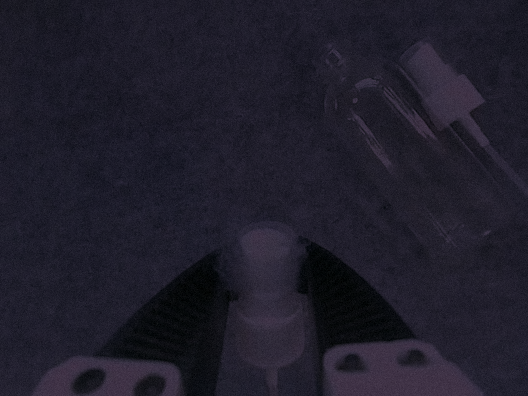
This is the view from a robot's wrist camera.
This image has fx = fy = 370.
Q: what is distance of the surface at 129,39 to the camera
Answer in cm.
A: ~23.2 cm
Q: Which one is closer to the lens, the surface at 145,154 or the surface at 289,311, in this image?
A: The surface at 289,311
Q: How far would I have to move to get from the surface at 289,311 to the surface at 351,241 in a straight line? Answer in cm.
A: ~9.7 cm
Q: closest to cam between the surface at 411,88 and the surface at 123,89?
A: The surface at 411,88
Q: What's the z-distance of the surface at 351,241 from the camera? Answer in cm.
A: ~20.5 cm
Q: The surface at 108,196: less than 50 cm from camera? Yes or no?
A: Yes
